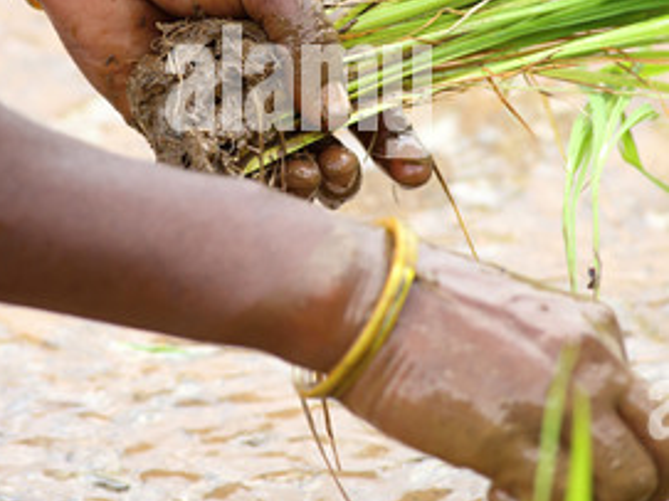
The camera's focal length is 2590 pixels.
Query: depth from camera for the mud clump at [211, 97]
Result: ~40 in
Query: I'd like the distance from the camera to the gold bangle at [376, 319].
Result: ~33 in
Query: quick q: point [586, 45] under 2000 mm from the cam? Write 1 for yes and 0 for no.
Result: 1
